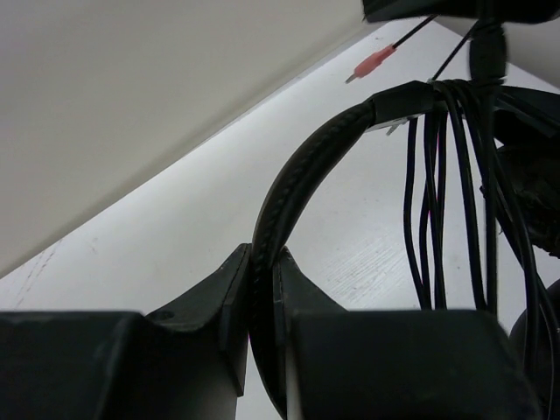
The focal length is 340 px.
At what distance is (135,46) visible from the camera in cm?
48.2

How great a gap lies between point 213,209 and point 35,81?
301 mm

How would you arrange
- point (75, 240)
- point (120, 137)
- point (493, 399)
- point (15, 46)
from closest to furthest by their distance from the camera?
1. point (493, 399)
2. point (15, 46)
3. point (120, 137)
4. point (75, 240)

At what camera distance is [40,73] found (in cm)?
43.4

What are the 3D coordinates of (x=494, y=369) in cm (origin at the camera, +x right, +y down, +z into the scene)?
(2.1, 1.5, 3.3)

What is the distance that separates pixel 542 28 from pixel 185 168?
2.213 ft

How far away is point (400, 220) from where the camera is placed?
0.53 meters

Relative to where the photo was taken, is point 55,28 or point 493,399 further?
point 55,28

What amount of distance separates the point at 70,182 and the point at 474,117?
0.61m

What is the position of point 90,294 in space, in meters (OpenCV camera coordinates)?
(-0.317, 0.131, 0.561)

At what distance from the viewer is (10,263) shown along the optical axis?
0.60 meters

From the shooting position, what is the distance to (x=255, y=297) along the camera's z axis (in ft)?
0.36

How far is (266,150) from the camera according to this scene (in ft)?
2.06

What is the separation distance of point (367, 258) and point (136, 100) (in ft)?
1.43

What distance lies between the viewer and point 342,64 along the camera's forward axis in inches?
27.15

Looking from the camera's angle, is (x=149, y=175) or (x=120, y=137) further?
(x=149, y=175)

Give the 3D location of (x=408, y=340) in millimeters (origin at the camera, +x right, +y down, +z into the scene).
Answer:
(13, 13, 34)

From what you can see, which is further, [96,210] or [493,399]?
[96,210]

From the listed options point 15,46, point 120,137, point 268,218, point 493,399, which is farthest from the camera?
point 120,137

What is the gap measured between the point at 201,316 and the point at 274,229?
46 mm

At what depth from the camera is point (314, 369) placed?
34mm

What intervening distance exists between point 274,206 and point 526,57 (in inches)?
29.27

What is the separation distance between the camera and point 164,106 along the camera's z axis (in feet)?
1.90
